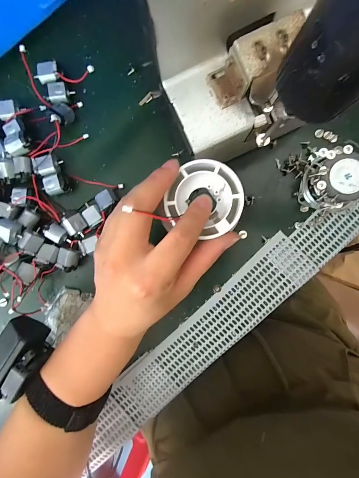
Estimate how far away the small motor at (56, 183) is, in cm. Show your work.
Edges: (43, 189), (68, 180)
True size ≈ 2.7 cm
Apparent size = √((68 − 43)² + (189 − 180)²) = 27 px
Focal length ≈ 250 px
Depth = focal length × true size ÷ apparent size = 250 × 2.7 ÷ 27 = 25.0 cm
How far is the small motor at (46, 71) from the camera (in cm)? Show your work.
Edges: (46, 61), (46, 84)
True size ≈ 2.2 cm
Apparent size = 84 − 61 = 23 px
Depth = focal length × true size ÷ apparent size = 250 × 2.2 ÷ 23 = 23.9 cm
